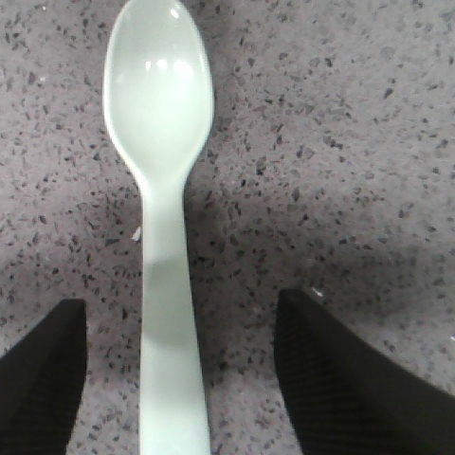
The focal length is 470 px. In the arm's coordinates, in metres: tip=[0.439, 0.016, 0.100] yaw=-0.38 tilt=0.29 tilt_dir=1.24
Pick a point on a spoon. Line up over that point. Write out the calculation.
Spoon: pixel (156, 78)
Spot straight below the gripper: (178, 295)
Gap right in the image ≈ -0.007 m
Gap up in the image ≈ 0.067 m
Image right, in the arm's axes = (cos(yaw), sin(yaw)) = (cos(-0.38), sin(-0.38)) = (0.929, -0.371)
Image up, in the arm's axes = (-sin(yaw), cos(yaw)) = (0.371, 0.929)
Move = gap right × image right + gap up × image up = -0.007 × (0.929, -0.371) + 0.067 × (0.371, 0.929) = (0.018, 0.065) m
Target = tip + move = (0.439, 0.016) + (0.018, 0.065) = (0.457, 0.081) m
Distance to move = √(0.018² + 0.065²) = 0.067 m
Lined up before moving (within 0.02 m)? 0.067 ≥ 0.02, so no
